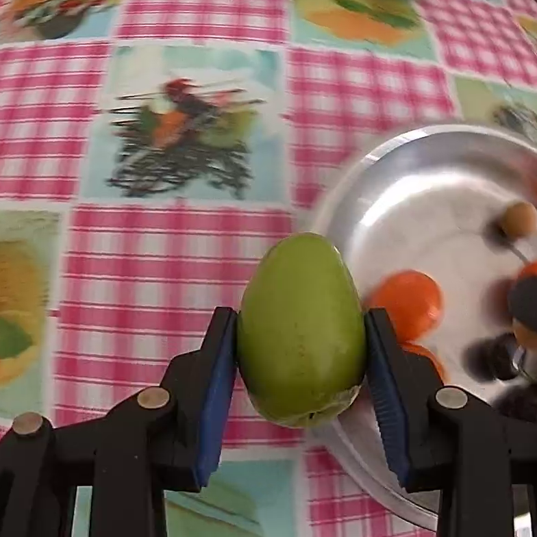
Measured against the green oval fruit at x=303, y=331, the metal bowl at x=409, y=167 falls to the right in the image.
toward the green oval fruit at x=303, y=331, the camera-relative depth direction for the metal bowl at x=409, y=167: closer
